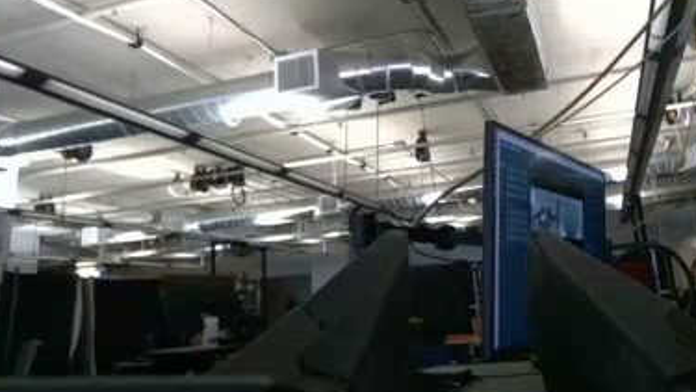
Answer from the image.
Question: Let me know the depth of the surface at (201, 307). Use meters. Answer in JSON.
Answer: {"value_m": 4.25}

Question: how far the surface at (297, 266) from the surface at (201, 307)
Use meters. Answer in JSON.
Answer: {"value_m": 0.84}

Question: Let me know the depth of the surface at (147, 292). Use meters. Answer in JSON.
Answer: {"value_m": 3.98}

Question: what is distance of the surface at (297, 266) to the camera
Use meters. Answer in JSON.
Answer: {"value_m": 4.80}

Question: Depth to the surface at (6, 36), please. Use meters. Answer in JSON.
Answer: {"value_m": 3.42}

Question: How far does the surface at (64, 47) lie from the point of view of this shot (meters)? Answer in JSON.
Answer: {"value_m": 3.53}

